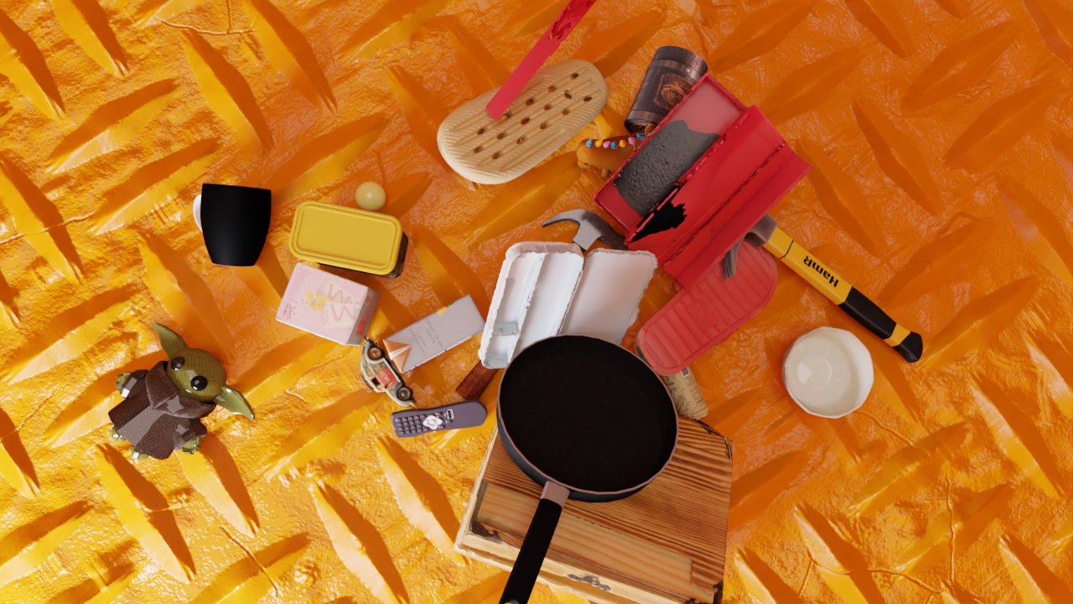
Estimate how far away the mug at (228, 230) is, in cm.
99.6
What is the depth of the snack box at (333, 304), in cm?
97.9
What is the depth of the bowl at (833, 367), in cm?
101.1
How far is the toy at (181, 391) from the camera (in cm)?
97.1
